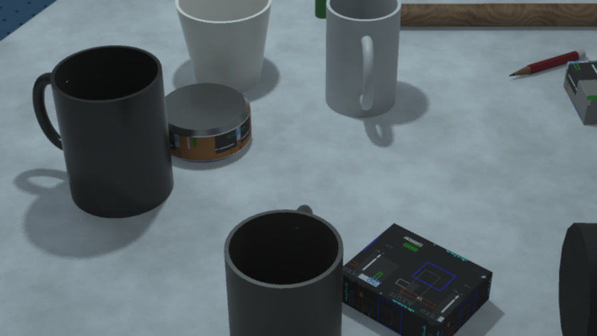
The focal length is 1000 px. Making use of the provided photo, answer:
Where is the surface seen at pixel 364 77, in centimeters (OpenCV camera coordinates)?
(5.7, -7.9, 87.0)

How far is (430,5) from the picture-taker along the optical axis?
106.3 cm

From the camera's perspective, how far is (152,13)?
1.108 metres

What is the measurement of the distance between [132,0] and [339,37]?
0.337 metres

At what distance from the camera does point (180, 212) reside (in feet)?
2.706

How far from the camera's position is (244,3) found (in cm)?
98.5

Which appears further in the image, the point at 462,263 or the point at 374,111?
the point at 374,111

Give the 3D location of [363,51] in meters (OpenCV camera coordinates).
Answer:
(0.057, -0.102, 0.869)

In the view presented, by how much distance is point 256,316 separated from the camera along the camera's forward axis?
2.109ft

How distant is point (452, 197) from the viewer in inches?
33.00

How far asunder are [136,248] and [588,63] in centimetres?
46.8

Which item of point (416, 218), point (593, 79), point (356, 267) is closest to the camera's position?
point (356, 267)

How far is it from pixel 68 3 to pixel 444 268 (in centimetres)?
60.3

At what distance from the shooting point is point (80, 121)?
765mm

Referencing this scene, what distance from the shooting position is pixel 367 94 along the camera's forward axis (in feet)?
2.878

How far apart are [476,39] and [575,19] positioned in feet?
0.356

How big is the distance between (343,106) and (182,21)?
17.1 centimetres

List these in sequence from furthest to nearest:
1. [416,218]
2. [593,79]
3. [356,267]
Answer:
1. [593,79]
2. [416,218]
3. [356,267]

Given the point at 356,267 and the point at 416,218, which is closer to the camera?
the point at 356,267

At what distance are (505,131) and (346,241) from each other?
21.5cm

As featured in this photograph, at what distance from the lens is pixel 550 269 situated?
765 millimetres

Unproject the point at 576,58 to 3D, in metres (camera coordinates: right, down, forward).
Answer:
(0.281, -0.111, 1.010)

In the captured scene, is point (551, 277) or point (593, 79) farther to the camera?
point (593, 79)
